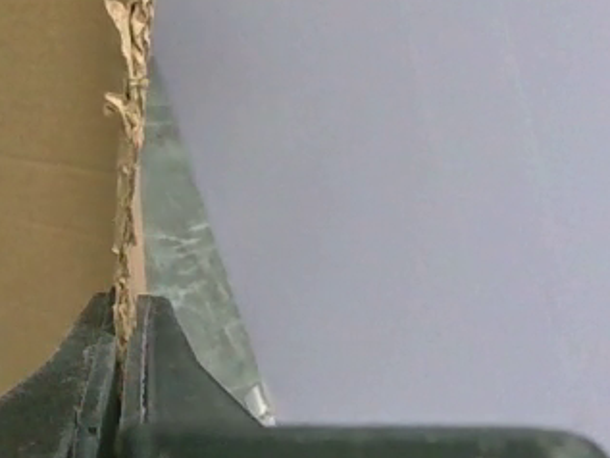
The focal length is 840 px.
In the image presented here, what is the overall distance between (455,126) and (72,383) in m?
0.544

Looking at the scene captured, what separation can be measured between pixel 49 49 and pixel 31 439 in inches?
4.20

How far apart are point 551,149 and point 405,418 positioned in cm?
27.5

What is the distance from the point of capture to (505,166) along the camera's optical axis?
610mm

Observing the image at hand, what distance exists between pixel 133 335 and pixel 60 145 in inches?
2.58

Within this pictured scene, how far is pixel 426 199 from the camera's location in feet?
2.132

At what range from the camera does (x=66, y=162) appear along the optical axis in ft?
0.554

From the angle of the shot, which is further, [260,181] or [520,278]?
[260,181]

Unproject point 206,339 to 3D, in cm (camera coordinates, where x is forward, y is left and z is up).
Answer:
(74.8, 9.0, -9.9)

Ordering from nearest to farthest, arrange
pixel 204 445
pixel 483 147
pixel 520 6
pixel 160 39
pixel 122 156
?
pixel 204 445, pixel 122 156, pixel 520 6, pixel 483 147, pixel 160 39

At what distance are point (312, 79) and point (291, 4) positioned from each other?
60mm

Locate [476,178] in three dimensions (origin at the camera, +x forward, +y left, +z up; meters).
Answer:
(0.624, -0.118, 0.037)

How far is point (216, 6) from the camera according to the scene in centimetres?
67.6

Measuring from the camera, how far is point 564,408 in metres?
0.658

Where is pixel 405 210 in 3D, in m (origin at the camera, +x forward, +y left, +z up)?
(0.663, -0.073, 0.014)

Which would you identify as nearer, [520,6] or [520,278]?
[520,6]

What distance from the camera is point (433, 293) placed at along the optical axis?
0.679m

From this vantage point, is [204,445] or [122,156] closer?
[204,445]

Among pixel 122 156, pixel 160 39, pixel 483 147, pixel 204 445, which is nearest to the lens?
pixel 204 445

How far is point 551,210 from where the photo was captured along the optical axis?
605 millimetres

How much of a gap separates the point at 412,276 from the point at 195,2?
28.3cm

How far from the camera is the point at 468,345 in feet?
2.235

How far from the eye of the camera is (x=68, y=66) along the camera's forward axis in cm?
16.3
